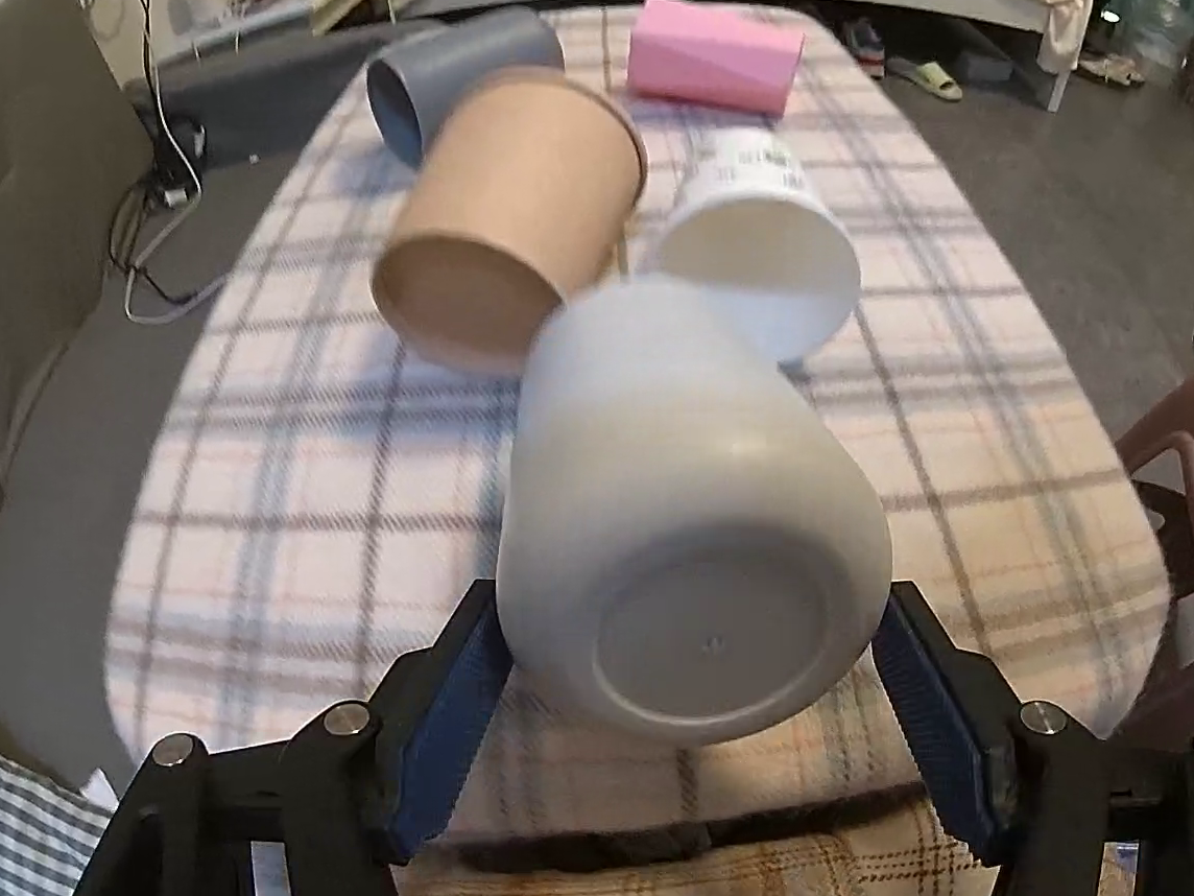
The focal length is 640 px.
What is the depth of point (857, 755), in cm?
15.4
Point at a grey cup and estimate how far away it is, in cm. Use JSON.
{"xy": [416, 80], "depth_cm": 27.2}
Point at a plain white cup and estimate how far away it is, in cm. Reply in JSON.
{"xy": [695, 547], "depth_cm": 8.7}
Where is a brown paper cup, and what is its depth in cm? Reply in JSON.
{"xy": [527, 189], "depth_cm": 18.7}
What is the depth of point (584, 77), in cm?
39.1
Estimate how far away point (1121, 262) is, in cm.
112.4
